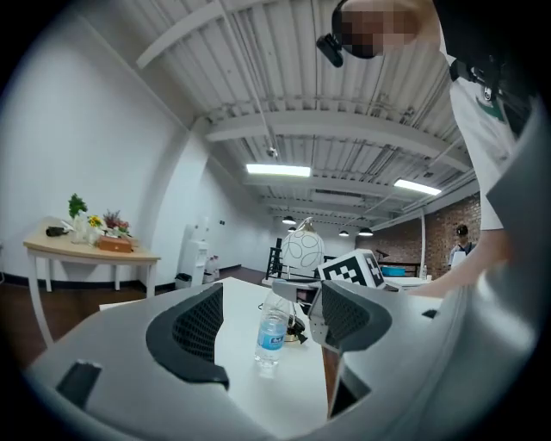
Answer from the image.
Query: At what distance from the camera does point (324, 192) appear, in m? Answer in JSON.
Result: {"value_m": 3.94}
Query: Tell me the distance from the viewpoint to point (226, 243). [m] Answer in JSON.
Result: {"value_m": 3.94}
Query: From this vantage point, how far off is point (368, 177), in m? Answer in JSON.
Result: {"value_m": 2.97}
